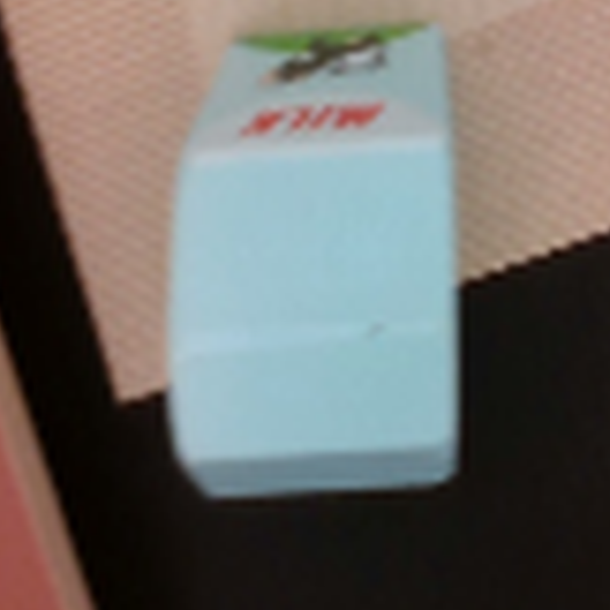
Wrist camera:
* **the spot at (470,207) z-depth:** 227 mm.
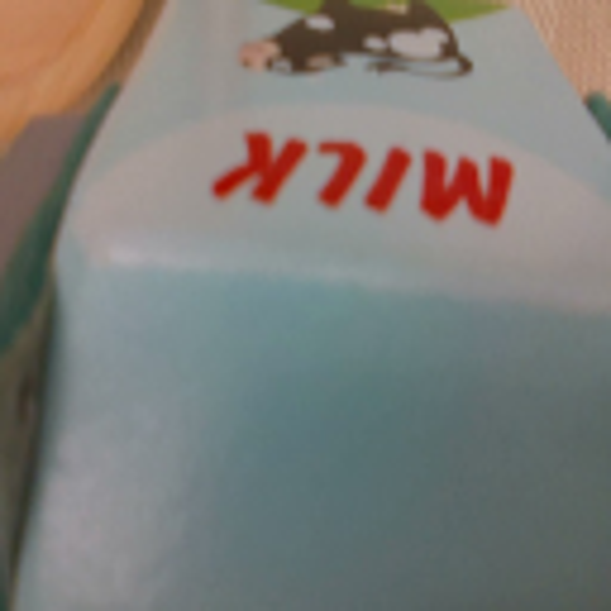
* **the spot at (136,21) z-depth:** 147 mm.
